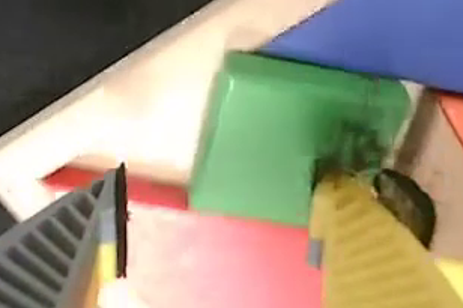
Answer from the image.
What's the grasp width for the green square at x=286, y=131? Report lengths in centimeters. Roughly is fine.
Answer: 3cm.
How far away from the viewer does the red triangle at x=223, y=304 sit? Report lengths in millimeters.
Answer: 149mm.
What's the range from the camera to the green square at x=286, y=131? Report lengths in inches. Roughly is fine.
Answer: 5in.
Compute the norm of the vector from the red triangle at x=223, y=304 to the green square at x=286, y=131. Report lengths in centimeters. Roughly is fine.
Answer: 5cm.
